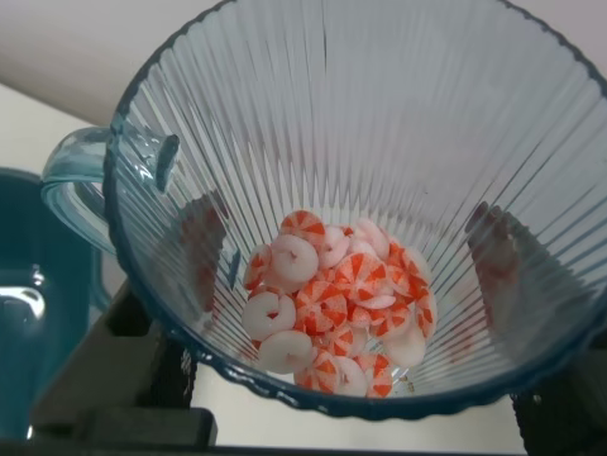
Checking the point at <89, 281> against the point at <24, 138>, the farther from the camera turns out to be the point at <24, 138>.
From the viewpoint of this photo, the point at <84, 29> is 0.359 m away.
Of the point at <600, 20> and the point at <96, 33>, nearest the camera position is the point at <600, 20>.
